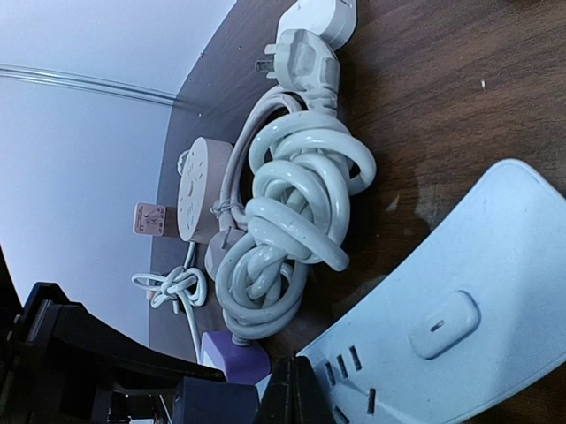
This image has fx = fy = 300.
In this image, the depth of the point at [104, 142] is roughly 27.3 inches.
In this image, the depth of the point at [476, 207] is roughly 2.3 inches.
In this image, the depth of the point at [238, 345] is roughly 7.1 inches.
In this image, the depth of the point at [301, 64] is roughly 5.3 inches.
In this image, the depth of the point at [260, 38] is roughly 10.2 inches.
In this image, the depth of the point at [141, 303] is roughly 28.1 inches.
